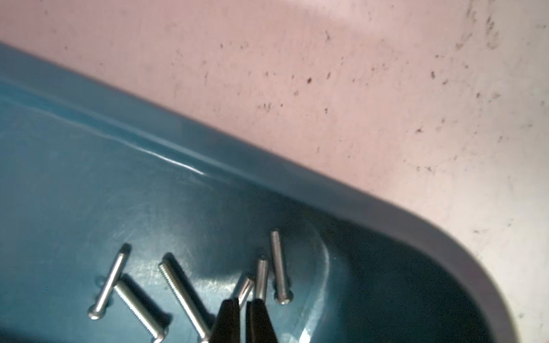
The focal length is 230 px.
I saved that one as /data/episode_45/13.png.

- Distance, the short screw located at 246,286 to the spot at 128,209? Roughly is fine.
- It's about 7 centimeters.
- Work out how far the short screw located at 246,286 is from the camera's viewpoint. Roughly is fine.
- Its depth is about 11 centimeters.
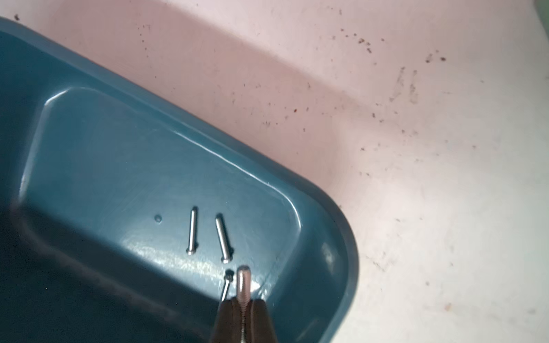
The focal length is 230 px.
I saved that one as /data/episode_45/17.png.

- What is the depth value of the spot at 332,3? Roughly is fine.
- The camera is 17 centimeters from the spot at 332,3.
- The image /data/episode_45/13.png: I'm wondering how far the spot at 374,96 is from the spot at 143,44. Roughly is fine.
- Estimated: 10 centimeters.
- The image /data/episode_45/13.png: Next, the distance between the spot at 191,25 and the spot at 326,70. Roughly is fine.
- My estimate is 6 centimeters.
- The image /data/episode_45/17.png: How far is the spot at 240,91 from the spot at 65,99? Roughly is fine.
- roughly 13 centimeters
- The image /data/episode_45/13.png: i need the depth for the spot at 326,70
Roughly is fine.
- Somewhere near 11 centimeters.
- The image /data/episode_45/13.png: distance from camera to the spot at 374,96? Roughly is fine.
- About 11 centimeters.
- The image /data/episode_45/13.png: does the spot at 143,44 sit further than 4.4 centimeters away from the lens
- yes
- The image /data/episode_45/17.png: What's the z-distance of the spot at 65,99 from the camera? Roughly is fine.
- I'd say 16 centimeters.
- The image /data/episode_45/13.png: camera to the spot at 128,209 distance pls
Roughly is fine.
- It's roughly 10 centimeters from the lens.
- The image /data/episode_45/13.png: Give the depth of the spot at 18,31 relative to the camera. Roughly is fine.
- Somewhere near 9 centimeters.
